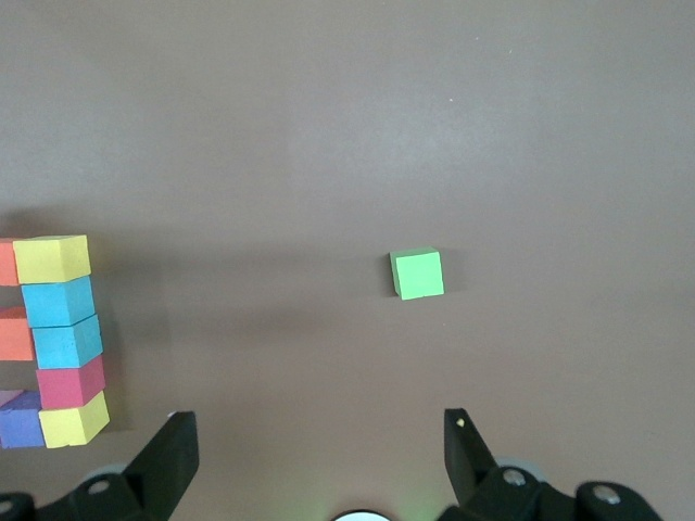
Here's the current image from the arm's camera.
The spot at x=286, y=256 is 0.0 cm above the tabletop.
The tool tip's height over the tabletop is 46.2 cm.
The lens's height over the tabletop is 61.2 cm.
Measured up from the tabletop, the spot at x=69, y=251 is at 4.0 cm.
